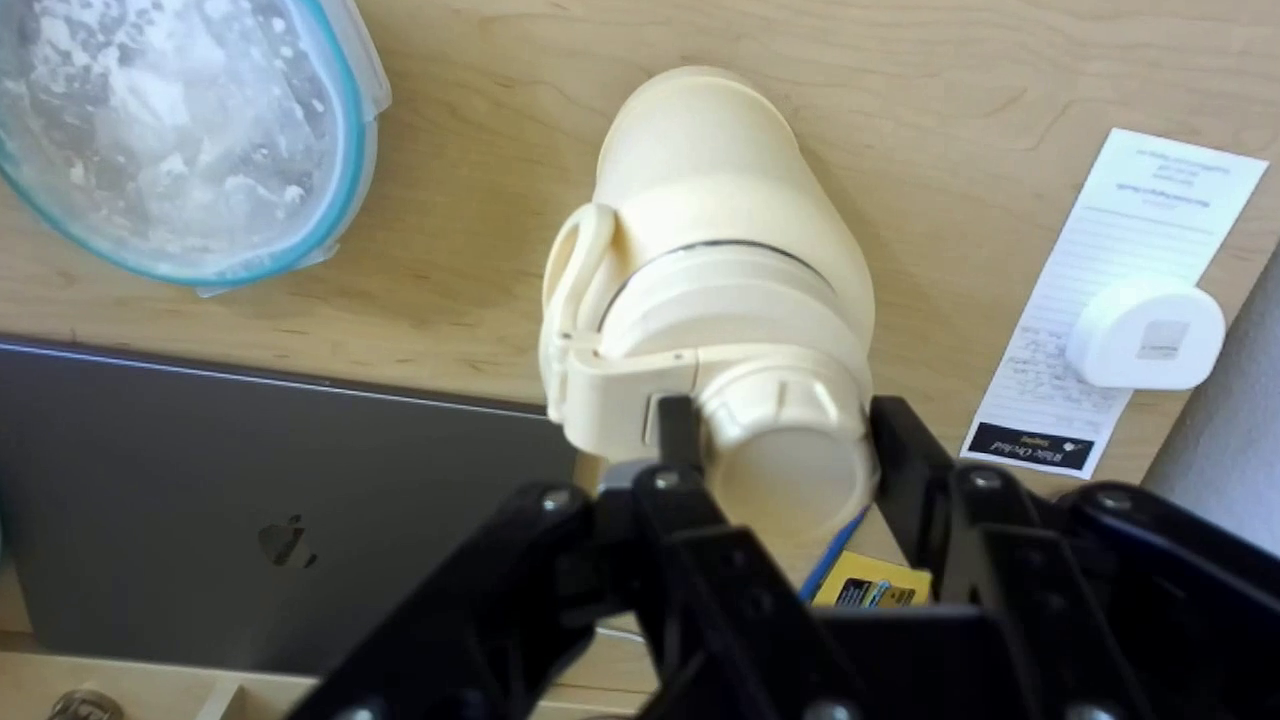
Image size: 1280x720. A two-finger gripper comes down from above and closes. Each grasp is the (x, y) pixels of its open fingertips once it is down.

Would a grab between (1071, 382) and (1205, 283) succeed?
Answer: Yes

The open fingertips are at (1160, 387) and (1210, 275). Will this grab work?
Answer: Yes

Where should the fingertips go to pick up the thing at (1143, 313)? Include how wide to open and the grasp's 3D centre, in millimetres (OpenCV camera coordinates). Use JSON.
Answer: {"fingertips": [[1084, 389], [1196, 270]], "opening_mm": 90, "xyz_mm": [298, -18, 444]}

